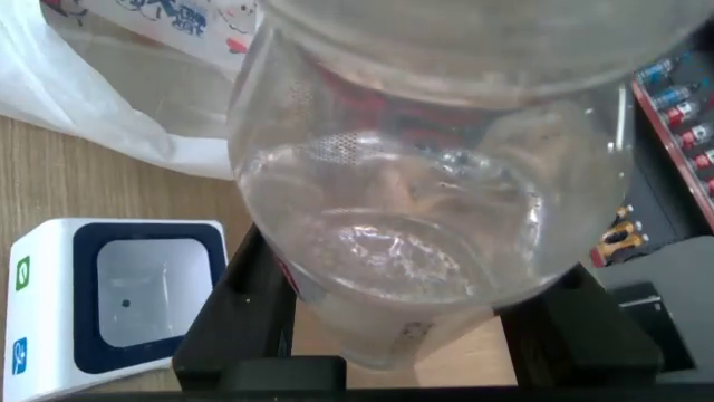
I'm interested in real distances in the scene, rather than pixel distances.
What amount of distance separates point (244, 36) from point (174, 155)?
0.647ft

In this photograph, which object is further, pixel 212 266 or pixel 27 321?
pixel 212 266

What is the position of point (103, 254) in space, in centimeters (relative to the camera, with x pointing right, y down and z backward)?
(-14.9, 3.3, -21.5)

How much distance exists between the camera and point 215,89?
413 mm

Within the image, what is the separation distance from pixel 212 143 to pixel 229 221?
0.313ft

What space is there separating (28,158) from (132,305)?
136 millimetres

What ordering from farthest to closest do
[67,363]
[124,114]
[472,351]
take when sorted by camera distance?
[472,351] → [124,114] → [67,363]

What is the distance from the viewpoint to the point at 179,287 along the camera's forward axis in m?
0.240

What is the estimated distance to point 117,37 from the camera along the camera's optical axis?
1.126ft

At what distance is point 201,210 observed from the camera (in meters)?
0.349

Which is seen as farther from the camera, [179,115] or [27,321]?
[179,115]

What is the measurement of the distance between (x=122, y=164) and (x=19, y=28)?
4.75 inches

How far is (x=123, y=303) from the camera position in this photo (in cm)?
21.4

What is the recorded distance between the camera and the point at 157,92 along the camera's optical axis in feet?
1.170

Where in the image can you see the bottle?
(424, 190)

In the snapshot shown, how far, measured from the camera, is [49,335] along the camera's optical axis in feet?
0.606

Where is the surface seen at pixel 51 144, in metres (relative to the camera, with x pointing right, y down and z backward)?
(-0.222, -0.039, -0.266)

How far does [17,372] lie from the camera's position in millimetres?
192
